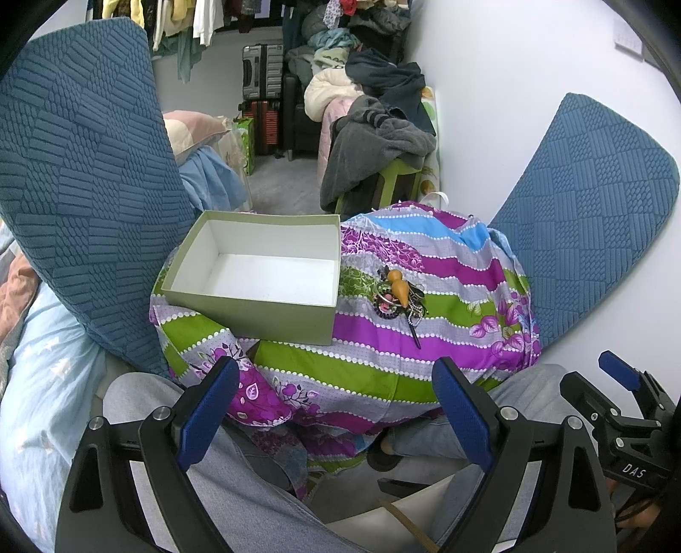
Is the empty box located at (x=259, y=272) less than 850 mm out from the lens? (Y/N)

Y

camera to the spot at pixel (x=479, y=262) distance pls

roughly 565 mm

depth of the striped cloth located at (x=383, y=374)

roughly 373 mm

